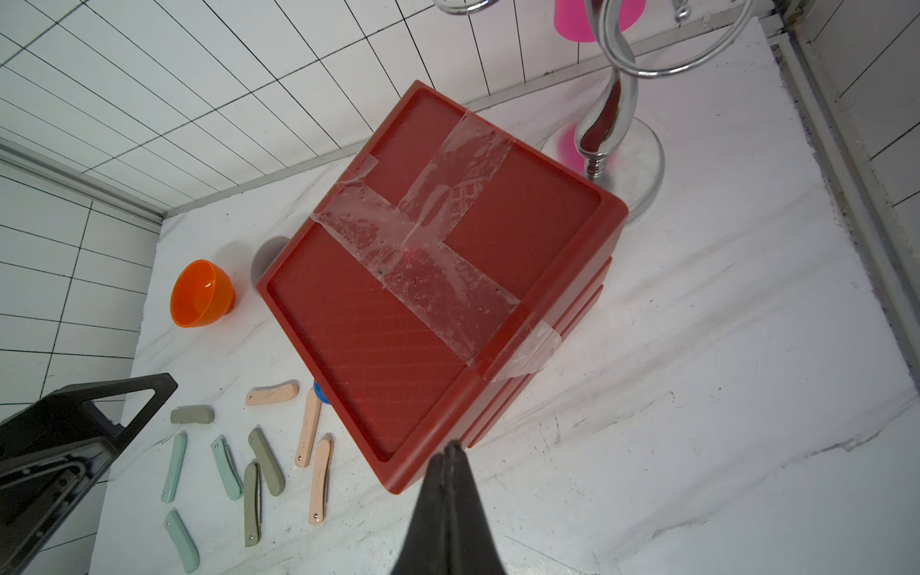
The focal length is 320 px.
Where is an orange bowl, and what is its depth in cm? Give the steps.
Location: (202, 298)
Endpoints: (202, 259), (202, 326)
Apparent size = 326 - 259 = 67 px
Physical size ≈ 11.7 cm
Depth = focal length * physical size / apparent size = 320 * 11.7 / 67 = 55.9 cm
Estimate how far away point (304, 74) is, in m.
0.468
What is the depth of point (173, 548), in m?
0.494
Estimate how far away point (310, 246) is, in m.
0.258
